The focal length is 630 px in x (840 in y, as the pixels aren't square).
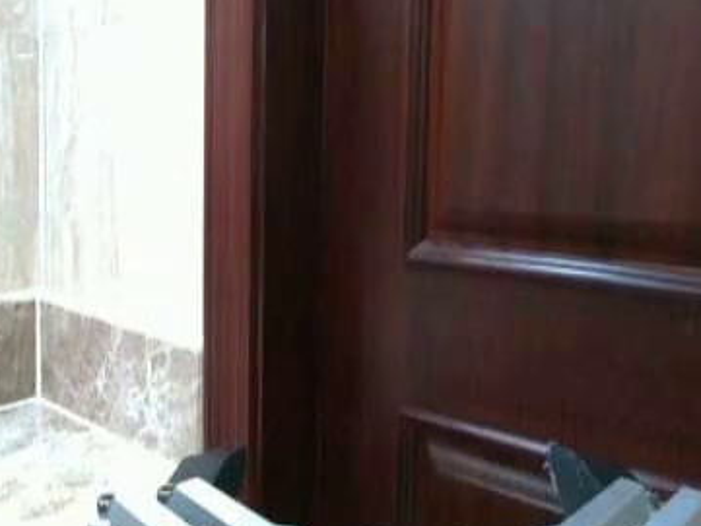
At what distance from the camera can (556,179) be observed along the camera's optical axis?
0.60 meters

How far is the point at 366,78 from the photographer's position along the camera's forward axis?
715 mm

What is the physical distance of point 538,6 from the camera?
599 millimetres

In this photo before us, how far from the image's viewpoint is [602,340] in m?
0.58

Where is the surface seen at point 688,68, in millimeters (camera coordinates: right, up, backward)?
(286, 123, -526)

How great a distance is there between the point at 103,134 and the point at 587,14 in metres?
0.62

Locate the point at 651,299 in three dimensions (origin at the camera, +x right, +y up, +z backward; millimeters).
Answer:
(266, -24, -552)

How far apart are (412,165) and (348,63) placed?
0.12 metres

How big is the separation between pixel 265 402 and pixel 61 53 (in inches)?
20.05

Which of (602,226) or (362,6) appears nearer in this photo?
(602,226)

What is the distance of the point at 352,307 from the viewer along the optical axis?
2.425 feet

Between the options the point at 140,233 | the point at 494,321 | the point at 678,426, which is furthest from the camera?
the point at 140,233

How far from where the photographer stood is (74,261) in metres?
0.90

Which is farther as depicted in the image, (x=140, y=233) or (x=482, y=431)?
(x=140, y=233)

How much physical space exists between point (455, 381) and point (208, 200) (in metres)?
0.30

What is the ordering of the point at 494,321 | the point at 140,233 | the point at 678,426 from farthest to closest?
1. the point at 140,233
2. the point at 494,321
3. the point at 678,426

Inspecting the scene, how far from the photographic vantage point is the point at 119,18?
2.729 feet

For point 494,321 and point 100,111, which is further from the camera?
point 100,111

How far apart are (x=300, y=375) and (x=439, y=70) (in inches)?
11.94

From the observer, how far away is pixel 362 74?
718mm

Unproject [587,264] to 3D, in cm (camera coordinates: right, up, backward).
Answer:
(22.1, -0.1, -58.3)

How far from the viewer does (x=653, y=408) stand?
555 millimetres

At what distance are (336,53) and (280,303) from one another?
0.23 m
